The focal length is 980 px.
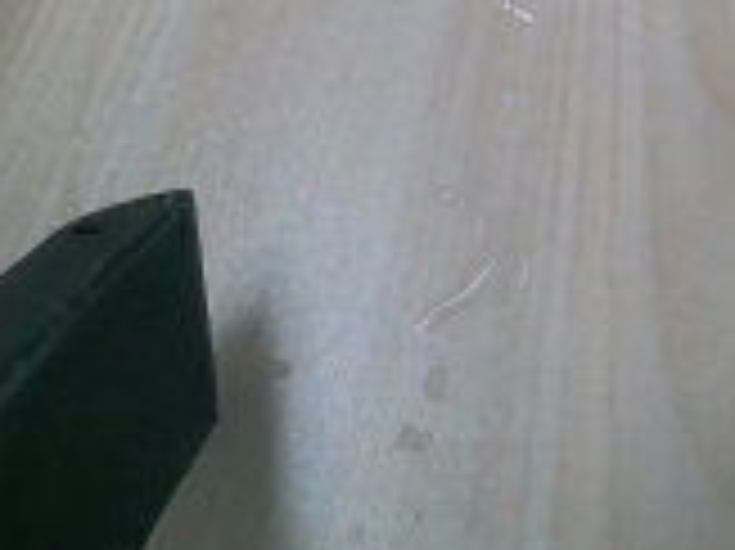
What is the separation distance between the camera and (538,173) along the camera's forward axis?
11.1cm

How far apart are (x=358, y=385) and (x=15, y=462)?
0.043m

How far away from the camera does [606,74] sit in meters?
0.115

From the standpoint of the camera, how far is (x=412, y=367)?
0.340ft

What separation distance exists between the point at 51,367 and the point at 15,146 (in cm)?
6.0

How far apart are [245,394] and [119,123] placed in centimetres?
3.8

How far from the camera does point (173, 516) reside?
0.101 meters

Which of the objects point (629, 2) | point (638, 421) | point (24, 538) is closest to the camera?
point (24, 538)

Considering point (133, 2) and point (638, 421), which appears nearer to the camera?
point (638, 421)

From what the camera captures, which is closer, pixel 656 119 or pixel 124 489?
pixel 124 489

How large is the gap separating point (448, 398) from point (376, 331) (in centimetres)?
1.1

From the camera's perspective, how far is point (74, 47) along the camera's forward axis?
4.96 inches

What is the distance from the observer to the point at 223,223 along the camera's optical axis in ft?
0.372

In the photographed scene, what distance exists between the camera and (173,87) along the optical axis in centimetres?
12.2

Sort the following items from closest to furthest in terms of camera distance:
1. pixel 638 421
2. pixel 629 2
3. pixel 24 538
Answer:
pixel 24 538 < pixel 638 421 < pixel 629 2

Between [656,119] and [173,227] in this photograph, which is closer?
[173,227]

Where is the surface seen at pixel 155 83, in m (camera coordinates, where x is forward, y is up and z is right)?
(0.122, 0.023, -0.025)

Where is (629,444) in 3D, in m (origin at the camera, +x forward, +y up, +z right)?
(0.097, -0.017, 0.026)

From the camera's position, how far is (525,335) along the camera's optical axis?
103mm

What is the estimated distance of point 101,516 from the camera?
0.075 m

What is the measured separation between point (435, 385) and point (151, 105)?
0.049 metres

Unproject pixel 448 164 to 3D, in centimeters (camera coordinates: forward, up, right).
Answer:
(11.3, 1.3, 1.0)
